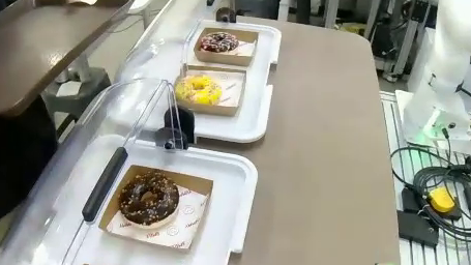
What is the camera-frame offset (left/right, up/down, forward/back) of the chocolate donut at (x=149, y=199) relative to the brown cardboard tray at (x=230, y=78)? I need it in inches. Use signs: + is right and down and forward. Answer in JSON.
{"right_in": -5, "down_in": 10, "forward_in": -10}
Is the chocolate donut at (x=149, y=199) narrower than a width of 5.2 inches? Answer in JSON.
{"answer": true}
